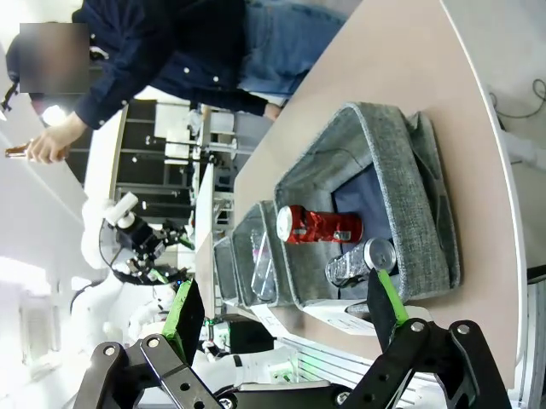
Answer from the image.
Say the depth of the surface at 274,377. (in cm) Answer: 100 cm
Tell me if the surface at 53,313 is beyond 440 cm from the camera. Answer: no
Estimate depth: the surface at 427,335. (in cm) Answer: 9 cm
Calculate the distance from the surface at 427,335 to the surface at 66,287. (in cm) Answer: 413 cm
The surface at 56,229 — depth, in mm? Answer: 3047 mm
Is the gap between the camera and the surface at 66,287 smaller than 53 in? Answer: no
